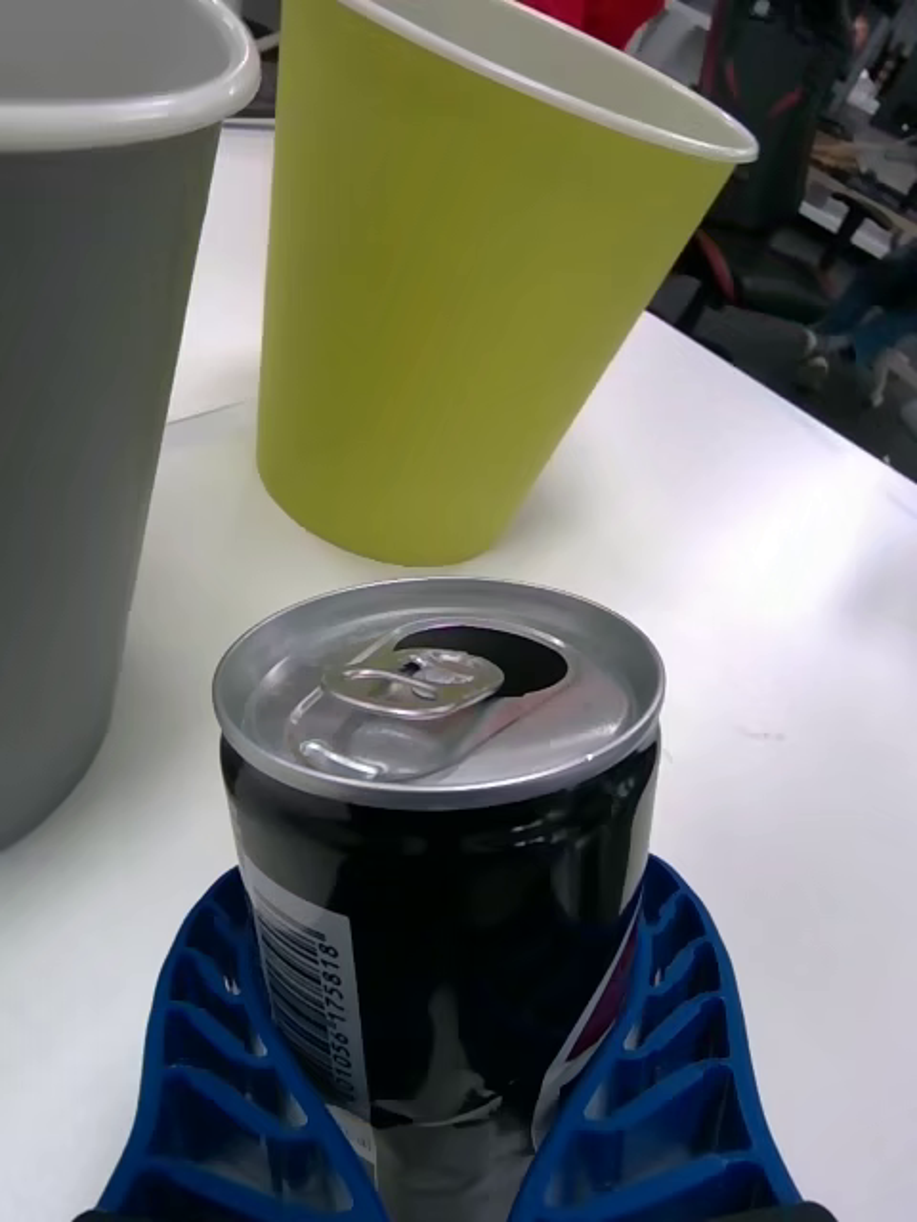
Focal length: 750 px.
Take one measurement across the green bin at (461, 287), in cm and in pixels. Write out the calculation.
Physical size ≈ 16.9 cm
Edge pixels: (267, 271), (654, 295)
Size in the image = sqrt((654 - 267)^2 + (295 - 271)^2) = 388 px
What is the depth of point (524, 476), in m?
0.386
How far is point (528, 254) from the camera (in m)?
0.273
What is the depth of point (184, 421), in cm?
42.8
